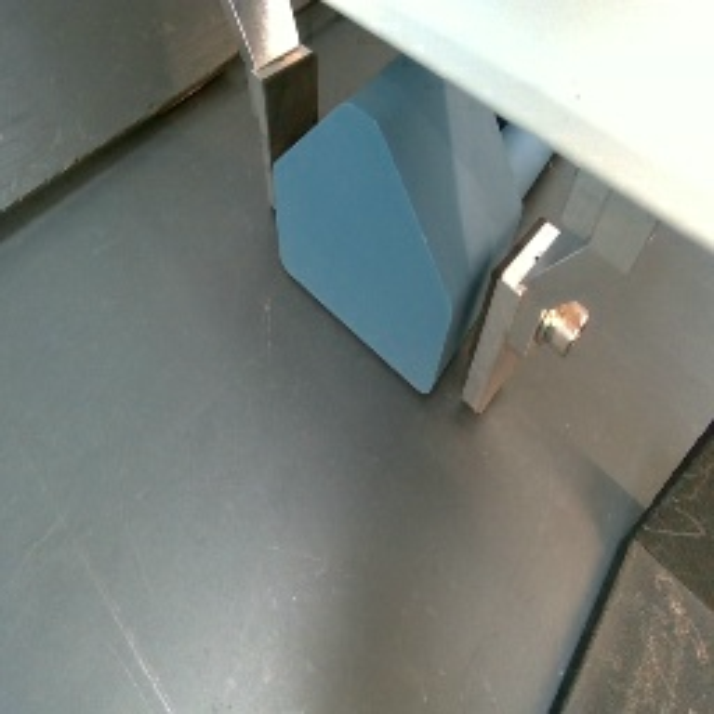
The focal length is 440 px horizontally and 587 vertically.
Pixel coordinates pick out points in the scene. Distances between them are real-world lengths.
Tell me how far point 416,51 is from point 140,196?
0.436ft

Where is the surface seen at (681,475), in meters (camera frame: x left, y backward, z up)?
(-0.082, -0.107, -0.021)

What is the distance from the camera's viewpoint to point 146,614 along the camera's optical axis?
11.1 centimetres

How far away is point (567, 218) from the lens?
100mm

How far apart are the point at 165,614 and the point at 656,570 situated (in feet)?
0.411

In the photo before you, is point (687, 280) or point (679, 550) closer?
point (679, 550)

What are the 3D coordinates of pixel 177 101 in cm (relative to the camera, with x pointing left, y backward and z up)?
(7.5, -19.0, 8.5)

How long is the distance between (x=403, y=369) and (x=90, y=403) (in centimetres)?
9.8

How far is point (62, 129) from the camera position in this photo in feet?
0.540

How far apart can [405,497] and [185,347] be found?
0.262 feet

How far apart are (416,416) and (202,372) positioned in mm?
69

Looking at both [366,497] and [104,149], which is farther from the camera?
[104,149]

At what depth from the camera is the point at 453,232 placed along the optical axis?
10.9 cm

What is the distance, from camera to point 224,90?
7.90 inches

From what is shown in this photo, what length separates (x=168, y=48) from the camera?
182 millimetres

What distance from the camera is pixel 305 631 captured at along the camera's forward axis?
0.360 ft

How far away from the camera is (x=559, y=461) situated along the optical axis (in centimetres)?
12.9

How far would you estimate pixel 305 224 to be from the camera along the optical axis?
0.434 ft

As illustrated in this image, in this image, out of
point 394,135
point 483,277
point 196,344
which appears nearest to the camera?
point 394,135

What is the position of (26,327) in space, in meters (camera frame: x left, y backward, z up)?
(0.109, -0.146, 0.008)

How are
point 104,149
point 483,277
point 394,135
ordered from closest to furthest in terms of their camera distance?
point 394,135
point 483,277
point 104,149

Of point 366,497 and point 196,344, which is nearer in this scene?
point 366,497

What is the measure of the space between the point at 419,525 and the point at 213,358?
0.076 m
